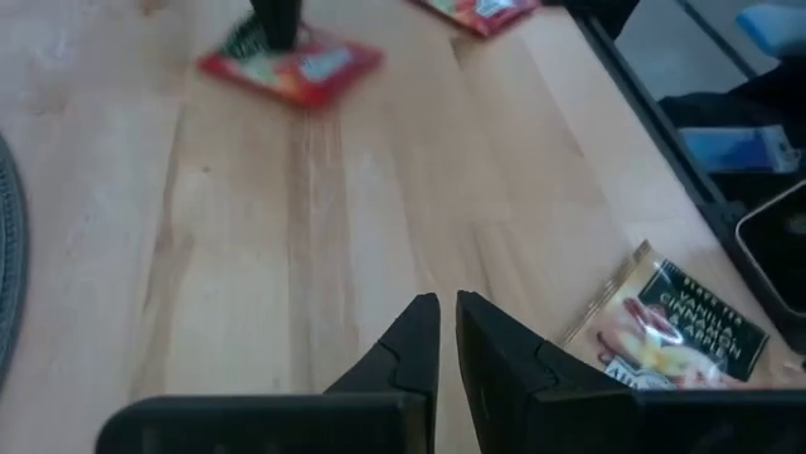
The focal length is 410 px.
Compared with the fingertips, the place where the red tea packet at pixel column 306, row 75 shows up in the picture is higher.
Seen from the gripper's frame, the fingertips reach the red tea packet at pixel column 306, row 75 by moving 61 mm left, 59 mm up and 124 mm forward.
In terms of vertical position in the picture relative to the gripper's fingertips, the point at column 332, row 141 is further up.
